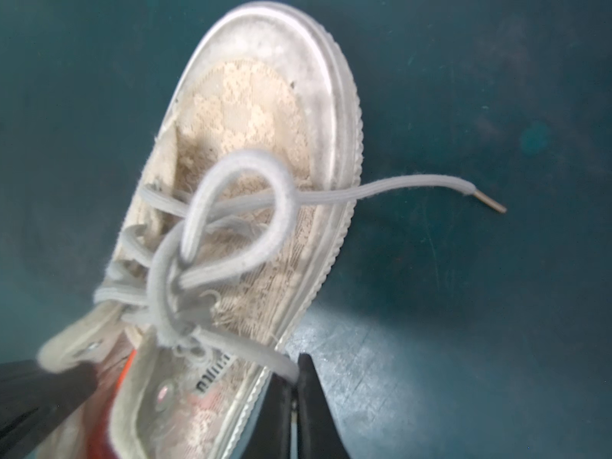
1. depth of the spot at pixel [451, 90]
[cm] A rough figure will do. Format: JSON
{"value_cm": 14}
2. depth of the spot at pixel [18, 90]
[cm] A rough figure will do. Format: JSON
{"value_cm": 18}
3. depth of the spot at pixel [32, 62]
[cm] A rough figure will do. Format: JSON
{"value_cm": 18}
